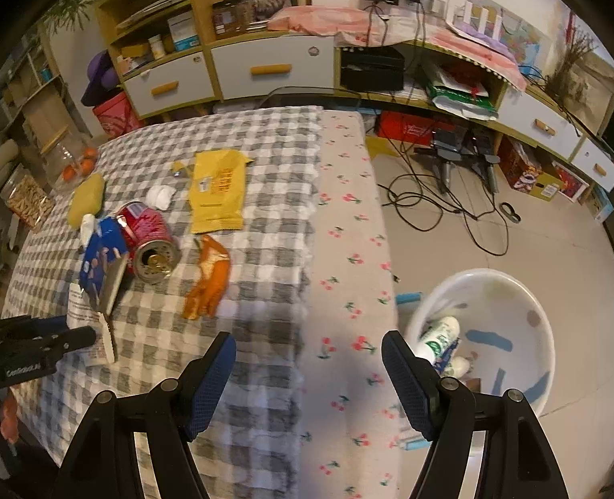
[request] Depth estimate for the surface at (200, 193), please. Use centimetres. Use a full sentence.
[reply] Looking through the camera, the surface at (200, 193) is about 24.0cm away.
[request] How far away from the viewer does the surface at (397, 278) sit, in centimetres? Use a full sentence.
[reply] In camera coordinates, the surface at (397, 278) has a depth of 52.8cm.
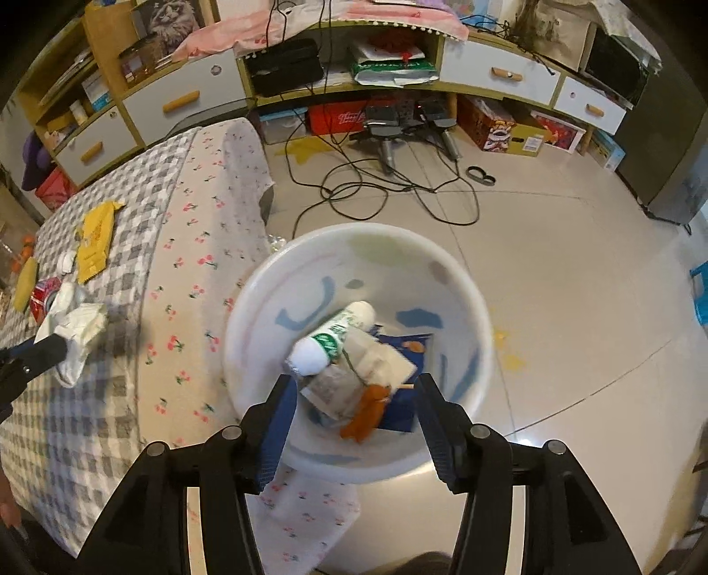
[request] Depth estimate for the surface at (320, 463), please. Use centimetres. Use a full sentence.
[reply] Looking through the camera, the surface at (320, 463) is about 14.5cm away.
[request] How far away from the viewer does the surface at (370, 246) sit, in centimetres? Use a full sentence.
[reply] In camera coordinates, the surface at (370, 246) has a depth of 21.6cm.
